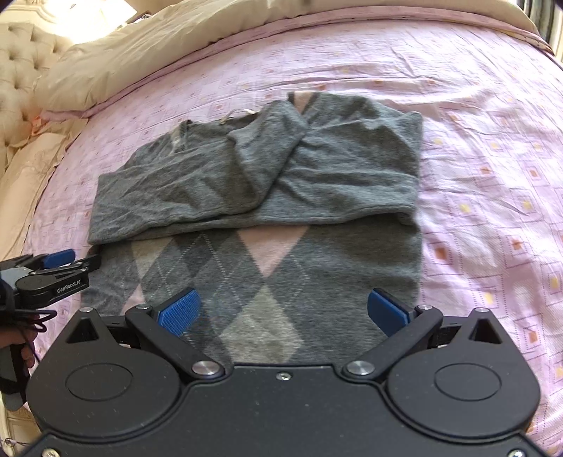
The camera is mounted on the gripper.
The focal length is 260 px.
What is the direct line distance between pixel (447, 174) and pixel (134, 320)?
a) 18.4 cm b) 28.2 cm
=> b
What is the direct line distance between pixel (287, 53) and pixel (507, 253)?
a) 49.6 cm b) 99.0 cm
=> a
What is the direct line distance between pixel (277, 343) and pixel (180, 46)?
a) 70.6 cm b) 37.5 cm c) 133.0 cm d) 19.9 cm
=> a
